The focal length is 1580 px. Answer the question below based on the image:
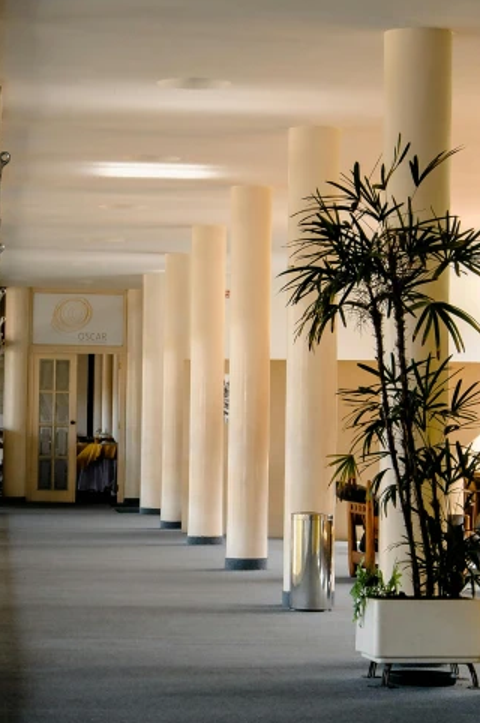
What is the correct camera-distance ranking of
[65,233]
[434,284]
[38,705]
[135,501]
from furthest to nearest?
[135,501] > [65,233] > [434,284] > [38,705]

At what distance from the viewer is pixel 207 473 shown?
16.7 metres

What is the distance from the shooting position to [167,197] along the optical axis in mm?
15080

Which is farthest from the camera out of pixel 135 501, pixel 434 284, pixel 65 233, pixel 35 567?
pixel 135 501

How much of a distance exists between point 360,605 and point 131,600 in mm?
3747

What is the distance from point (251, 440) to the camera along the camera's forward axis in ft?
45.1

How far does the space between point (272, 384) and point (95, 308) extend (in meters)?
5.56

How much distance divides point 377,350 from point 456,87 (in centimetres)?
305

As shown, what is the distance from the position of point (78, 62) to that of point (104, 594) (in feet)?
13.6

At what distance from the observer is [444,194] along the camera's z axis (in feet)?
27.2

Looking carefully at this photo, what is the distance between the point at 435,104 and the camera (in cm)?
836

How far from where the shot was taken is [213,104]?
35.0ft

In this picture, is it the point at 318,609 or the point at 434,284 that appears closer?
the point at 434,284

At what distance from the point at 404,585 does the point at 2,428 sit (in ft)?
61.3

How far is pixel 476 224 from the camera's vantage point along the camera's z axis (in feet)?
57.6

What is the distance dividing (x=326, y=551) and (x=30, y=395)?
14434 mm

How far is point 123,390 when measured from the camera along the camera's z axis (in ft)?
85.0

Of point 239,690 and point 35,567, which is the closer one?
point 239,690

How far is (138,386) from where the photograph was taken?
25161 mm

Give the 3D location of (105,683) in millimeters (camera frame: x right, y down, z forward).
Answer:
(-640, 1535, 7546)

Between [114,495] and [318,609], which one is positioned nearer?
[318,609]

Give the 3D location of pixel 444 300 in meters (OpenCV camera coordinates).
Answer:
(1.08, -0.32, 8.41)

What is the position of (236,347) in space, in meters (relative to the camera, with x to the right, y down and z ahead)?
(-0.03, -0.12, 13.78)
